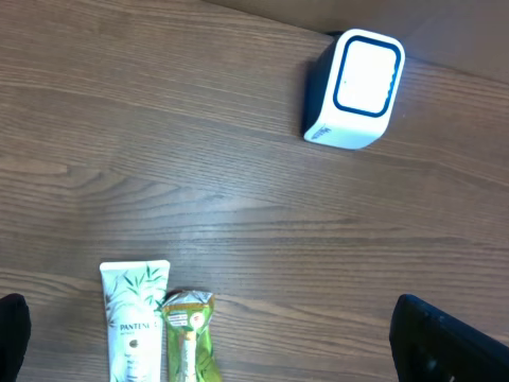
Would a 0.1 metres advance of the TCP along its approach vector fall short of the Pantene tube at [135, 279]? Yes
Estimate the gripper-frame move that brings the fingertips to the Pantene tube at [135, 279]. Go 0.076 metres left, 0.180 metres down and 0.227 metres forward.
